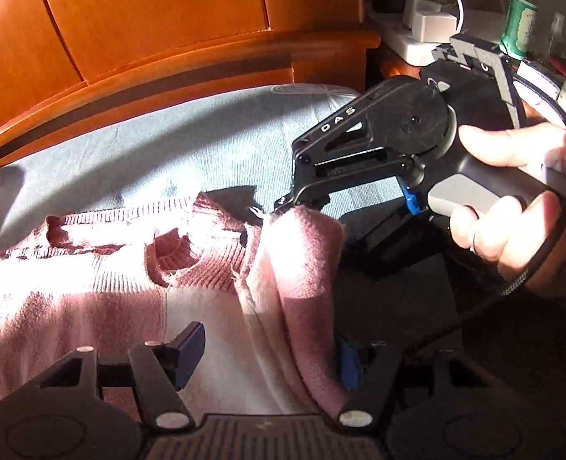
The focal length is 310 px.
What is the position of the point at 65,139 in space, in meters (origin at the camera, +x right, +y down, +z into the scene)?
(-0.327, -0.147, 0.380)

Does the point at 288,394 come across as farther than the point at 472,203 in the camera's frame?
Yes

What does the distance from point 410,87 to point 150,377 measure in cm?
16.5

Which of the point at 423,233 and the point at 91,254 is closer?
the point at 423,233

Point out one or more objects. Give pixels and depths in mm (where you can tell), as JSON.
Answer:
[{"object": "orange wooden headboard", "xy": [121, 36], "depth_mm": 288}, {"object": "green bottle", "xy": [519, 15]}, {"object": "grey-blue bedsheet", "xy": [142, 149], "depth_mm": 343}, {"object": "pink knit sweater", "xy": [109, 291], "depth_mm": 221}]

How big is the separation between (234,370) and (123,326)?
0.094 meters

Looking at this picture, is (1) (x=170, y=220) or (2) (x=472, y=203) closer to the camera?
(2) (x=472, y=203)

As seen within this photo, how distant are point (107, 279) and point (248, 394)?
0.149m

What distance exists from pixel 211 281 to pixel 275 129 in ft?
0.630

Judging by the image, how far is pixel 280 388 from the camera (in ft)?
0.560

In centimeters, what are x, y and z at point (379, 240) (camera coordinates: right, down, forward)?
(6.6, 0.7, 20.8)

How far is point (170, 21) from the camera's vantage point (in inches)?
11.41

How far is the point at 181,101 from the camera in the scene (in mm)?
377

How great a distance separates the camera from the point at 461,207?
14.9 cm

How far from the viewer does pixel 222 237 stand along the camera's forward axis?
236 millimetres

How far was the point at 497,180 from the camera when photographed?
134 millimetres

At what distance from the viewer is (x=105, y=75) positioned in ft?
1.044

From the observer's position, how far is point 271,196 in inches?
11.07
